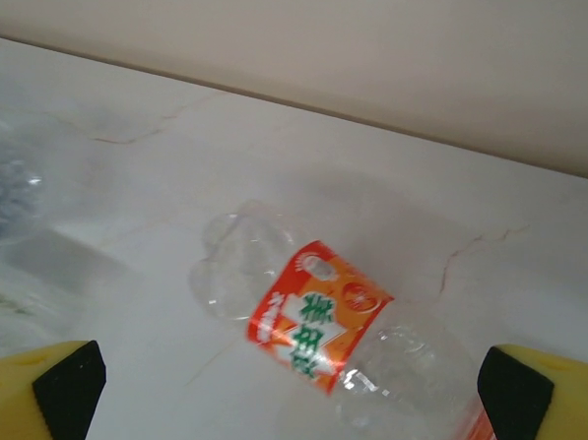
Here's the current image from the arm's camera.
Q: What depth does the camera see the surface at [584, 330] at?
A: 17.4 cm.
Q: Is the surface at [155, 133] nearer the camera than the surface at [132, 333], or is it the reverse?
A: The closer one is the surface at [132, 333].
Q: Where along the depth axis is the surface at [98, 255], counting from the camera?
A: It's 25.0 cm away.
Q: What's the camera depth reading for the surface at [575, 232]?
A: I'd estimate 19.0 cm.
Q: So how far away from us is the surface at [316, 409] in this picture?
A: Close to 18.7 cm.
